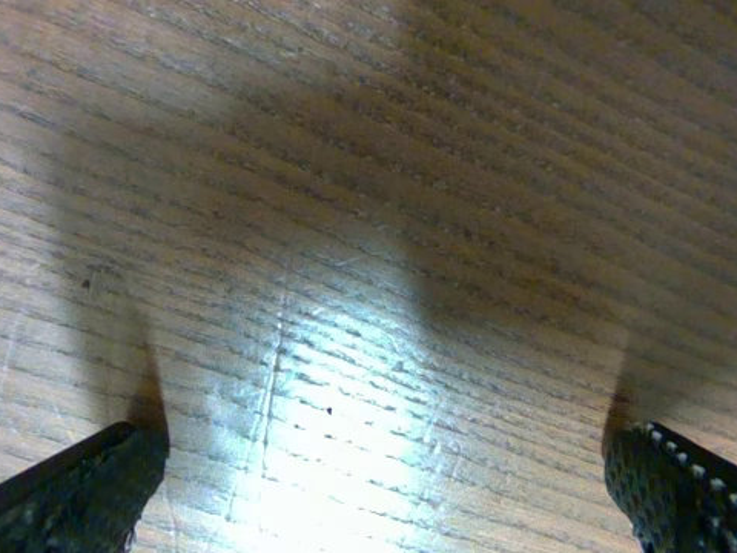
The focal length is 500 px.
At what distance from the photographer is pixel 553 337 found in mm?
89

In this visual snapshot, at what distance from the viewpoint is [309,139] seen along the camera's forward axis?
77 millimetres

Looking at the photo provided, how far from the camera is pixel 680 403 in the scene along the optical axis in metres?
0.095

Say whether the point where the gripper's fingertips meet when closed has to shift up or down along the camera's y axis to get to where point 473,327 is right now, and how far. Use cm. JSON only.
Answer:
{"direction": "up", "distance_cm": 2.5}

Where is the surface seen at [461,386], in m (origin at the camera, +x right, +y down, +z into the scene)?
(0.018, 0.021, 0.093)

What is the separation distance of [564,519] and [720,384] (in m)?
0.043

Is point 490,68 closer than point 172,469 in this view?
Yes

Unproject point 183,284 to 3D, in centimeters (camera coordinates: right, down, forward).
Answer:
(-3.1, 0.1, 8.6)

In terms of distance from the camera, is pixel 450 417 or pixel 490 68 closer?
pixel 490 68

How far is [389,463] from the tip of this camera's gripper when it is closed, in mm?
6

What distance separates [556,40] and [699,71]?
2.3cm

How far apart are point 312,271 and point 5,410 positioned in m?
0.065

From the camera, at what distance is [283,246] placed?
0.083 metres

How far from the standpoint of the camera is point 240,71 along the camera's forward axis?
2.89 inches

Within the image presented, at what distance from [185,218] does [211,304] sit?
0.051ft

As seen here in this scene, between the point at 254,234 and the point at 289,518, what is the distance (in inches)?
2.46

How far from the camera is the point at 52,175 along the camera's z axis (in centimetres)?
7.9

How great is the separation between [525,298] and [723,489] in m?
0.040

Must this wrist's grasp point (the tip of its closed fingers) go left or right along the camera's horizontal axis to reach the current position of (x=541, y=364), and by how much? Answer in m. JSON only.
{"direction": "right", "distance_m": 0.029}

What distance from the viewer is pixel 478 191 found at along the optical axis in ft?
0.261

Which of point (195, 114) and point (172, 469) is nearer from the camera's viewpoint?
point (195, 114)

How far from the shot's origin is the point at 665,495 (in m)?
0.078

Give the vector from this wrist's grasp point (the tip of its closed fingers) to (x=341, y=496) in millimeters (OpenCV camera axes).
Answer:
(-8, 12, 8)

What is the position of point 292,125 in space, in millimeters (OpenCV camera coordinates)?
(-11, -23, 76)

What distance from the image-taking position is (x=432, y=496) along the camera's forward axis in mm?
103
